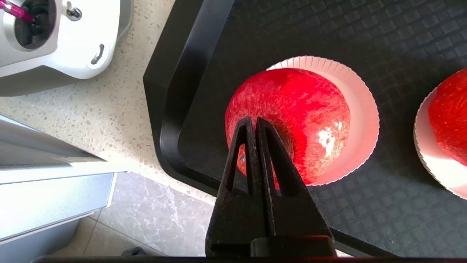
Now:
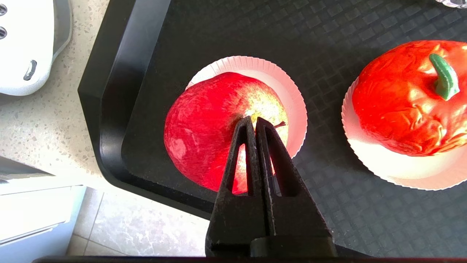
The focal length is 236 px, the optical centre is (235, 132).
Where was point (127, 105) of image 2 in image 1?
[188, 96]
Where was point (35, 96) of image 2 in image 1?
[91, 79]
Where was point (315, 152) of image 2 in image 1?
[379, 161]
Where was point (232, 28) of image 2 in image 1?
[300, 26]
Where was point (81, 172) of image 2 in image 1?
[134, 160]
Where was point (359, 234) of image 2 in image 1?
[420, 247]
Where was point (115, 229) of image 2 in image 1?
[123, 213]
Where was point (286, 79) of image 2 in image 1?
[359, 84]
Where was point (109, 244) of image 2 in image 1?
[117, 227]
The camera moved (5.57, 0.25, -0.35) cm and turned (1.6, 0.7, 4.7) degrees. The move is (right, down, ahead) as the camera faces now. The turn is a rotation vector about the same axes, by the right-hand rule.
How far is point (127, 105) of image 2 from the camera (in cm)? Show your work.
In image 1: (188, 96)
Lens distortion: small
With the camera's turn undone = (188, 96) rotated by (-1.6, -0.7, -4.7) degrees = (183, 107)
Shift in x = 183 − 127 = 56 px
Pixels from centre = 183 − 235 = -52 px
Depth = (focal length × move right − pixels from centre × move ahead) / shift = (236 × 5.57 − (-52) × (-0.35)) / 56 = (1314.52 − 18.2) / 56 = 1296.32 / 56 = 23.1 cm
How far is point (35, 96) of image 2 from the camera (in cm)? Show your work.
In image 1: (91, 79)
Lens distortion: small
With the camera's turn undone = (91, 79) rotated by (-1.6, -0.7, -4.7) degrees = (84, 98)
Shift in x = 84 − 35 = 49 px
Pixels from centre = 84 − 235 = -151 px
Depth = (focal length × move right − pixels from centre × move ahead) / shift = (236 × 5.57 − (-151) × (-0.35)) / 49 = (1314.52 − 52.85) / 49 = 1261.67 / 49 = 25.7 cm
